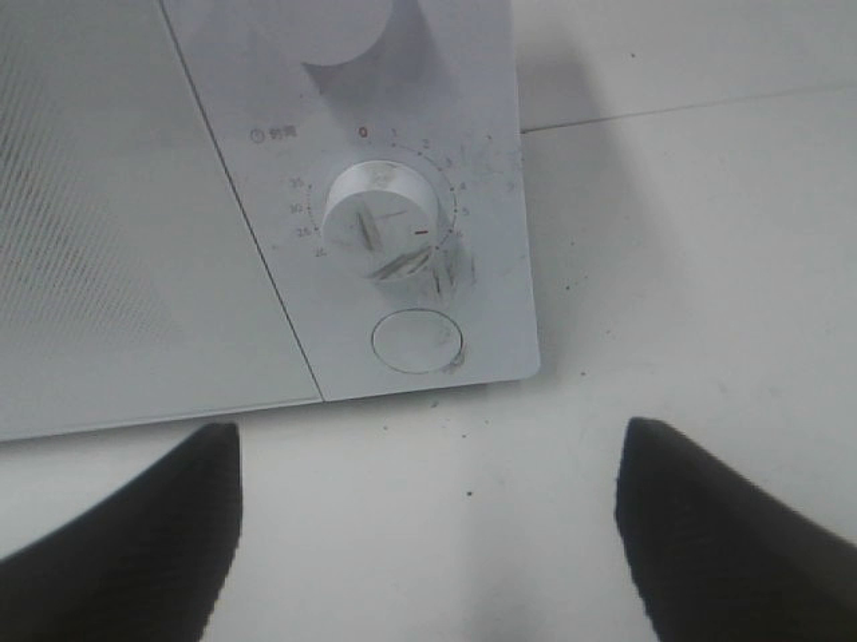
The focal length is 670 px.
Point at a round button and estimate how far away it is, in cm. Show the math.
Pixel: (418, 341)
Endpoints: (372, 341), (462, 341)
Apparent size = 462 − 372 = 90 px
Real size ≈ 3.5 cm
Distance = focal length × real size / apparent size = 670 × 3.5 / 90 = 26.1 cm
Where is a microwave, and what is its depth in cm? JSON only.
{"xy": [263, 194], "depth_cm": 21.9}
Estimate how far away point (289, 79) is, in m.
0.193
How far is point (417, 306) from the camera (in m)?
0.249
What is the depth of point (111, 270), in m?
0.243
